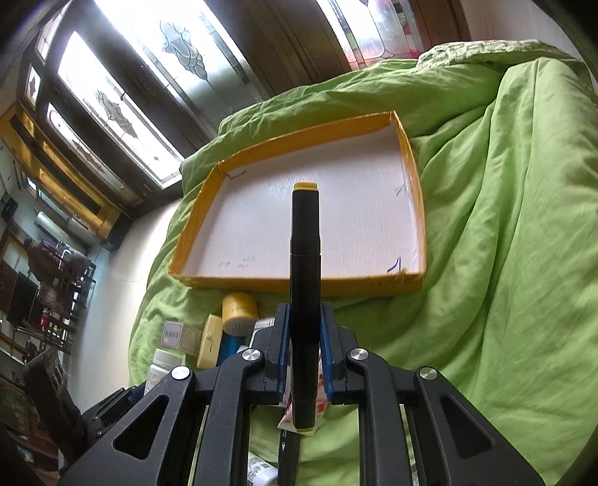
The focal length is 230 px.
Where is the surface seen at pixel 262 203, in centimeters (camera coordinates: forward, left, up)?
(32.3, 5.5, 7.1)

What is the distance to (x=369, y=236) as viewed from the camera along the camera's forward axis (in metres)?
0.23

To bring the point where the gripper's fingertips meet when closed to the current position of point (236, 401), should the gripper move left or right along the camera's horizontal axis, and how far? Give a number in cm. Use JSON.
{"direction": "left", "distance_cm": 2.0}

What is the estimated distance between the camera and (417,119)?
0.25 m

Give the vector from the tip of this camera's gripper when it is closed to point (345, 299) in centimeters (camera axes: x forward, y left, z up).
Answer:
(7.8, -4.0, -0.6)

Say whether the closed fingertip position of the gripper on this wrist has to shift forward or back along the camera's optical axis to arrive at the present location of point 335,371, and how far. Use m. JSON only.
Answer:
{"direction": "back", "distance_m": 0.057}

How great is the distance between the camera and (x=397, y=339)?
0.540 ft

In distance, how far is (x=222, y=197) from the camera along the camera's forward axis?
37.9 cm

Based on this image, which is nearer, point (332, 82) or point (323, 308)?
point (323, 308)

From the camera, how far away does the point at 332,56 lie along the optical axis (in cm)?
70.1

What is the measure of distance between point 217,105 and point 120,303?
1.67 m

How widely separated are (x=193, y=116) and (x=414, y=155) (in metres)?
1.32

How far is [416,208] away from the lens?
0.20 metres

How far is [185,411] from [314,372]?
0.224 ft

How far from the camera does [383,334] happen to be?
0.18 meters

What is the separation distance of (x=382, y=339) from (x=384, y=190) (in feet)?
0.53

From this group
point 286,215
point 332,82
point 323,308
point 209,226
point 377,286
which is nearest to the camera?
point 323,308

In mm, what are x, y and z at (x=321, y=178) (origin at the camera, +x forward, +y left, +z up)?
(295, -27, 100)

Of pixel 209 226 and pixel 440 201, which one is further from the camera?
pixel 209 226

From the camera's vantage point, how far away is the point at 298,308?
0.10 meters

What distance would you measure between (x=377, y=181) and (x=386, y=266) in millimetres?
109

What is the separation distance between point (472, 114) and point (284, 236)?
317mm

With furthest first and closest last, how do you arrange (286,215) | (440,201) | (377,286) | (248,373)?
(286,215) > (440,201) > (377,286) > (248,373)

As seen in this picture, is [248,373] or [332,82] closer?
[248,373]

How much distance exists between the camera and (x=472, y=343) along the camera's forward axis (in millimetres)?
140

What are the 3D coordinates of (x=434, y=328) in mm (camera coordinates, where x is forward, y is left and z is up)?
(149, -103, -58)

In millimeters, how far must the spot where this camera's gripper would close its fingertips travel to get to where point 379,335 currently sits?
90
